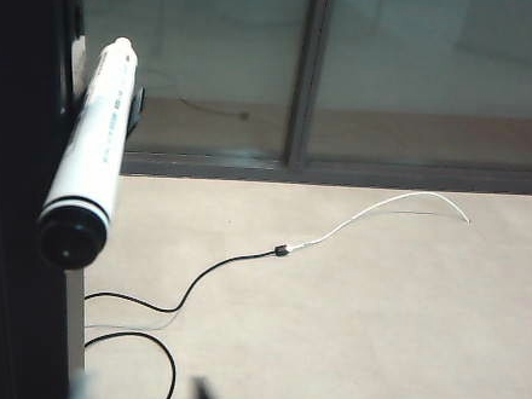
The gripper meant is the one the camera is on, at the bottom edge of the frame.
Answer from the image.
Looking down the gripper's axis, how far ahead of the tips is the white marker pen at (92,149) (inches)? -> Roughly 2.3 inches.
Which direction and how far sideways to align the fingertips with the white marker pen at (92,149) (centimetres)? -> Left 1.8 centimetres.
